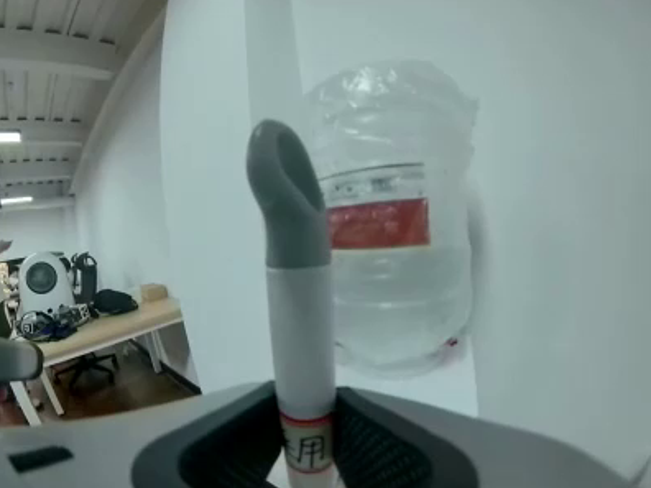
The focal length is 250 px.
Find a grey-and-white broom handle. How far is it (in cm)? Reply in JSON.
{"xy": [300, 316], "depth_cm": 7.7}
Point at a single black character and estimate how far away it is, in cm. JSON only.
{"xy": [306, 452], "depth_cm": 8.8}
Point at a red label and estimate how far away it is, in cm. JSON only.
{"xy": [377, 224], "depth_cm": 29.5}
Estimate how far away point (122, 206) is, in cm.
201.3
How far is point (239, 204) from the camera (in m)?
0.631
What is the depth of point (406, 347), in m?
0.342
